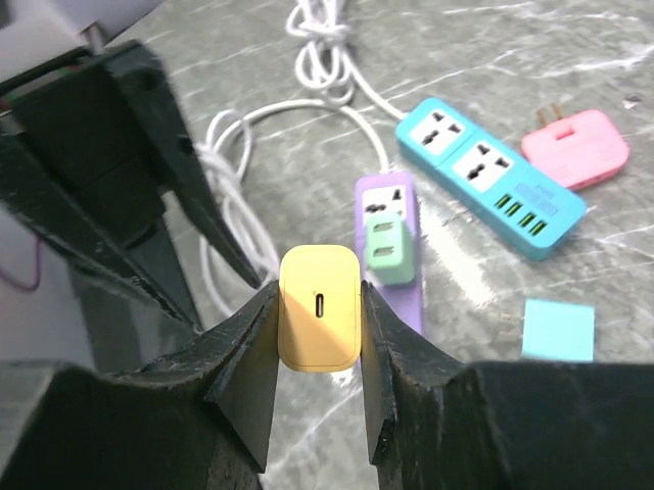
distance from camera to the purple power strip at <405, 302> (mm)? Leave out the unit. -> 296
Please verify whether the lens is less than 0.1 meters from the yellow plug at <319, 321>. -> no
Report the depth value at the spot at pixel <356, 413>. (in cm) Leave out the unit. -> 31.2
